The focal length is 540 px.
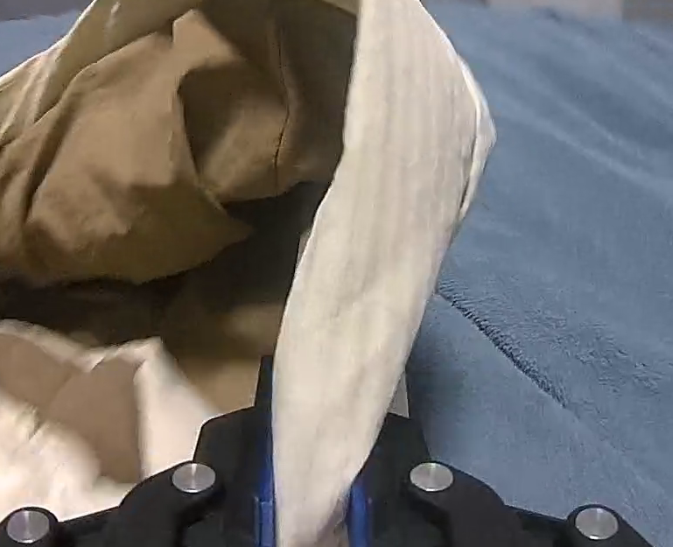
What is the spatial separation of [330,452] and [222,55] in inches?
5.46

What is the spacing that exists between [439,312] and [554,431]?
0.09 metres

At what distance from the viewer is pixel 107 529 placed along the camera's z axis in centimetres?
6.7

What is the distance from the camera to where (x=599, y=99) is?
1.418 feet

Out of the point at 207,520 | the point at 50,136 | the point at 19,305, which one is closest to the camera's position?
the point at 207,520

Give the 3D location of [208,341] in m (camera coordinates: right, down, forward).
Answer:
(-0.056, 0.030, 0.235)

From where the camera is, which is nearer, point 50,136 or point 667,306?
point 50,136

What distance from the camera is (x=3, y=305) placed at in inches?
9.17

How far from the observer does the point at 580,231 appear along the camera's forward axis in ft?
1.02

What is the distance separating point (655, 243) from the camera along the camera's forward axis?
295 millimetres

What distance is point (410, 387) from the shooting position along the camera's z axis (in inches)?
9.62

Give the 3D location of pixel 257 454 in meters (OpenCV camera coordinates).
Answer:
(-0.013, 0.031, 0.088)

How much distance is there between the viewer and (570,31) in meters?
0.57

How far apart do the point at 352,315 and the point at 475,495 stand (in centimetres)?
3.7

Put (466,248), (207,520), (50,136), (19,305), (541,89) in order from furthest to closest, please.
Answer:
(541,89) > (466,248) > (19,305) > (50,136) > (207,520)

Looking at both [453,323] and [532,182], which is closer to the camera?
[453,323]

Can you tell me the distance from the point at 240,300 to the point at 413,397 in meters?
0.09

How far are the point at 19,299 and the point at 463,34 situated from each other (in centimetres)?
54.6

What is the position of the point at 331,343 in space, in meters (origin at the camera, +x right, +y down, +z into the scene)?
(-0.001, 0.012, 0.093)

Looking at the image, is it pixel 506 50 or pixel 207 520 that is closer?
pixel 207 520

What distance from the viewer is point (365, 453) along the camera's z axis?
0.09 metres

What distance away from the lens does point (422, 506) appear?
0.08 metres

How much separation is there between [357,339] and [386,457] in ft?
0.07
